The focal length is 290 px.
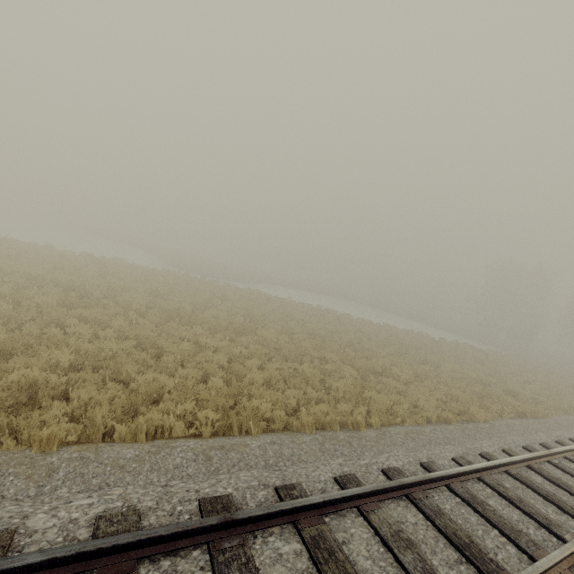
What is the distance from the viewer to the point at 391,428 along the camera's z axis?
24.3ft

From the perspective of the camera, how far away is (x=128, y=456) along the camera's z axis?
4188 mm

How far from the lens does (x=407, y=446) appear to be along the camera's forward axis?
21.4 feet

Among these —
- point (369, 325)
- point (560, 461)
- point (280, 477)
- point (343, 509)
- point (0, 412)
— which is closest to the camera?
point (343, 509)

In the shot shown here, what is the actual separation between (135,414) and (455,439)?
7.80 metres

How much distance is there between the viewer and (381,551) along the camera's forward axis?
3572 millimetres

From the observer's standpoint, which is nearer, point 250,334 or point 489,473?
point 489,473

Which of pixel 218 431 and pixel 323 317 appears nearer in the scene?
pixel 218 431

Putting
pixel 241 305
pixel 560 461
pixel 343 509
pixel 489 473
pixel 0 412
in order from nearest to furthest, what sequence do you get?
pixel 343 509
pixel 0 412
pixel 489 473
pixel 560 461
pixel 241 305

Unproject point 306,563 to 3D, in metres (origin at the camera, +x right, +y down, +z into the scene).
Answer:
(0.21, 3.06, 3.18)

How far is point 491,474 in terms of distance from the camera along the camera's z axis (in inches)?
236

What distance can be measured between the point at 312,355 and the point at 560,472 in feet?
25.6

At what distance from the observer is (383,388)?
34.3 feet

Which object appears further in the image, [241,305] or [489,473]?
[241,305]

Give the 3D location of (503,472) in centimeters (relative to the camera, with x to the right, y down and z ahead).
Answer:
(469, 401, 621)

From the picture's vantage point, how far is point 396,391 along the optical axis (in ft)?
34.5

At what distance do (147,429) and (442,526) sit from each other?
16.1ft

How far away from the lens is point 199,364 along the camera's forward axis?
902cm

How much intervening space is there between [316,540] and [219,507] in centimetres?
122

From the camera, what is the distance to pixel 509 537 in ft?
14.1

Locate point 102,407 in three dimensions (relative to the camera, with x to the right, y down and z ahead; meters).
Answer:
(-3.36, 2.20, 5.23)
